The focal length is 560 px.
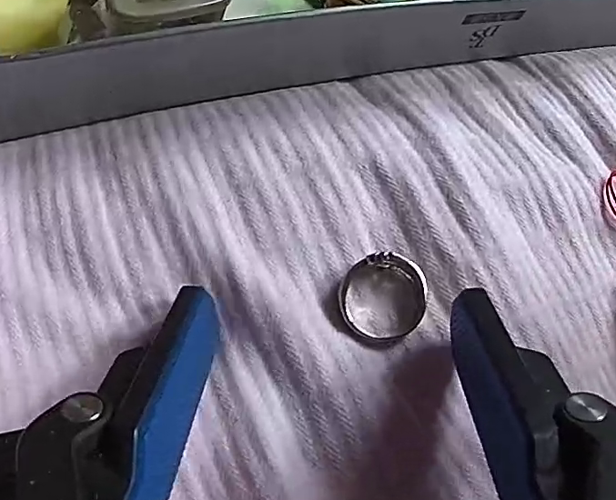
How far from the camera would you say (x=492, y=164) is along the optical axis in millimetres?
151

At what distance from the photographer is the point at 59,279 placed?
4.72 inches

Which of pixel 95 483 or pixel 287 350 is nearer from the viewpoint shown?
pixel 95 483

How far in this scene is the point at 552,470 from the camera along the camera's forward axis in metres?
0.071

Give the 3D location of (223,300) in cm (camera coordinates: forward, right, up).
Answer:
(12.3, -1.9, -1.1)

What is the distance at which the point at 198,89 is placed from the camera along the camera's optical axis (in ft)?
0.489

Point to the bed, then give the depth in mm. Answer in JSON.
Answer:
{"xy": [433, 145], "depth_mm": 151}

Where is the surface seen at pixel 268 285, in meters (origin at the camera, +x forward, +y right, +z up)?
(0.127, -0.009, -0.008)

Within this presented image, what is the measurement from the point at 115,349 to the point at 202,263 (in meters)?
0.029

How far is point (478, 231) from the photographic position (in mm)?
139

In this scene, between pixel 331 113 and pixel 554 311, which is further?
pixel 331 113

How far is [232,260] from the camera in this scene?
5.07 inches

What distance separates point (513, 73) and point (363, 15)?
0.208ft

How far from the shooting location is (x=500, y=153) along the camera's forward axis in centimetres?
15.3

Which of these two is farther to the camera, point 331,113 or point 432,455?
point 331,113

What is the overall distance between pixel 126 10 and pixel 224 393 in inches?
3.88

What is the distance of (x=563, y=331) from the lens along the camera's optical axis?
127mm

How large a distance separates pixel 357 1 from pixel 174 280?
0.383ft
